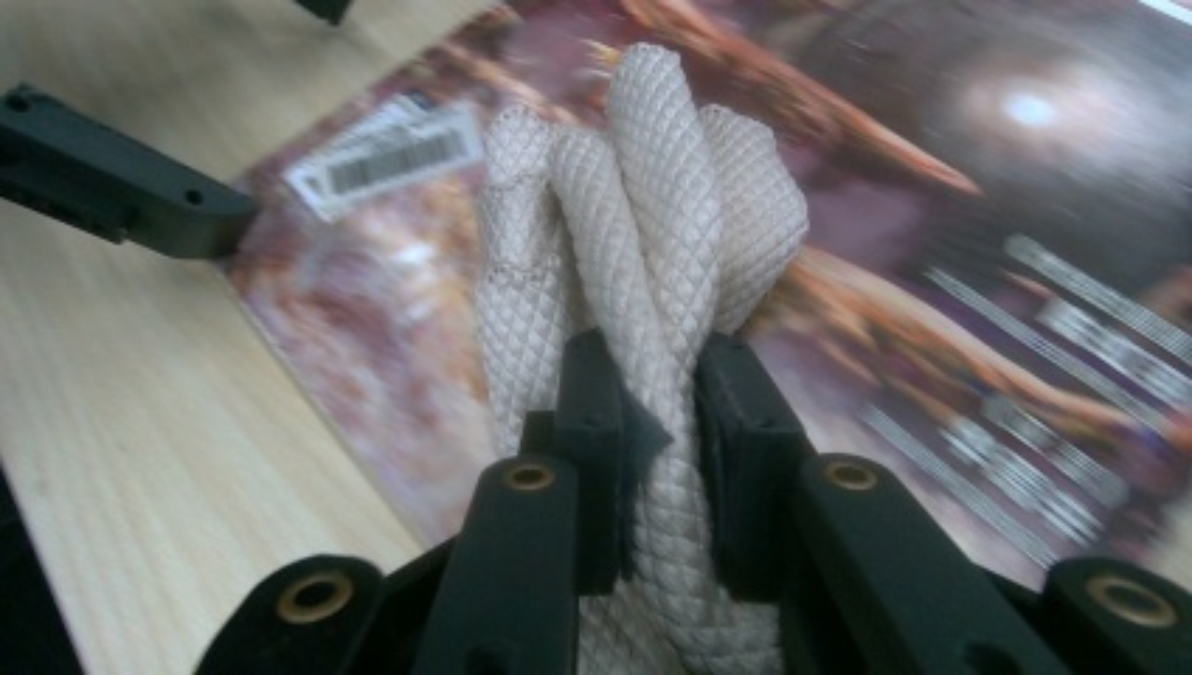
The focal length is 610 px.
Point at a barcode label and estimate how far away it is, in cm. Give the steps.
Pixel: (409, 147)
Edges: (296, 188), (474, 117)
Apparent size = √((474 - 296)² + (188 - 117)²) = 192 px
Physical size ≈ 4.5 cm
Depth = focal length · physical size / apparent size = 610 · 4.5 / 192 = 14.3 cm
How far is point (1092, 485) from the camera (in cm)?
10.4
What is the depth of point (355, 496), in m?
0.12
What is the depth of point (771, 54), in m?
0.15
